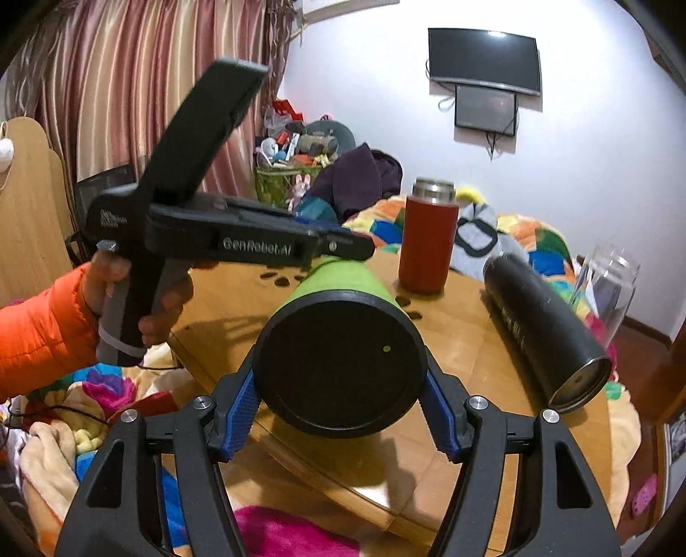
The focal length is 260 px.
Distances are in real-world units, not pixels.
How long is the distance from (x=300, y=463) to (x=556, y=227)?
1920 millimetres

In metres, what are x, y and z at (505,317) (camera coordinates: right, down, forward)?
(0.174, 0.034, 0.233)

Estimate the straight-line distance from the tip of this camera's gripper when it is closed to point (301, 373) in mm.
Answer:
42

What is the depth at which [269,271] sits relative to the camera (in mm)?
351

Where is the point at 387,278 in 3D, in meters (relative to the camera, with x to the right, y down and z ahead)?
(0.066, -0.008, 0.340)

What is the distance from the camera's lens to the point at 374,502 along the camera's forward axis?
0.340 ft

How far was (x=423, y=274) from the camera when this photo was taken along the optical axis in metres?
0.29

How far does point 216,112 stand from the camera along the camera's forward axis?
0.09 meters

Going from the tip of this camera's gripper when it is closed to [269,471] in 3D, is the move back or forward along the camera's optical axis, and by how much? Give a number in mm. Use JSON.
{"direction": "forward", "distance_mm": 44}

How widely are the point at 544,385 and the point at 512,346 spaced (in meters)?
0.07

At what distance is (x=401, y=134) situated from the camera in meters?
1.66

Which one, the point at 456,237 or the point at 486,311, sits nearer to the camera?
the point at 486,311

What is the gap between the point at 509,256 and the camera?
26.4 cm

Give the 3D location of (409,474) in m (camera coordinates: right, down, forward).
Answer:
(0.041, 0.107, 0.117)

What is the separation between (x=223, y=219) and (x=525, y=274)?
273 millimetres

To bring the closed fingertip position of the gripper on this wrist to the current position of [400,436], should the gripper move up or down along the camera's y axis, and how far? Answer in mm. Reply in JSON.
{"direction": "down", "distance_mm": 58}

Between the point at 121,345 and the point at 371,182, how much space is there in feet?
3.42

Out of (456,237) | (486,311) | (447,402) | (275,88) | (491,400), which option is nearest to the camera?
(447,402)

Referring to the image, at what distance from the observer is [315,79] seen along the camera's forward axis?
1.78m

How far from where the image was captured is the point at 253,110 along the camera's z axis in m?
1.80

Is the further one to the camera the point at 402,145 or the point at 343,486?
the point at 402,145

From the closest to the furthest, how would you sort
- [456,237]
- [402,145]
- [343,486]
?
[343,486] < [456,237] < [402,145]

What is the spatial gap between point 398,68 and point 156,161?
2062 millimetres

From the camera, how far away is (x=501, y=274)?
0.25 metres

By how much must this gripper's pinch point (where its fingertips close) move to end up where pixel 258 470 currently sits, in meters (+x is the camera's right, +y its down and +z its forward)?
(-0.066, 0.117, 0.044)

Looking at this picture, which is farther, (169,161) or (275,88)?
(275,88)

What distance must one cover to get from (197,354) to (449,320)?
245 mm
